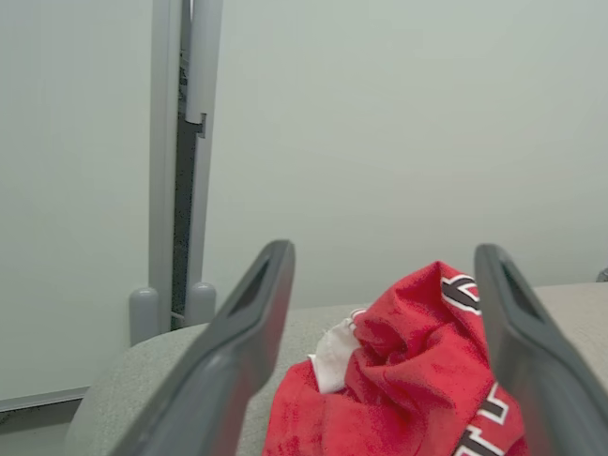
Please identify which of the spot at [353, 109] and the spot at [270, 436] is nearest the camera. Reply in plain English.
the spot at [270, 436]
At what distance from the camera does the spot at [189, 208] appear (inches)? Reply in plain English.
It's about 27.5 inches away.
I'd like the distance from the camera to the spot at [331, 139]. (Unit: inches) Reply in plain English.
Estimated at 28.3 inches.
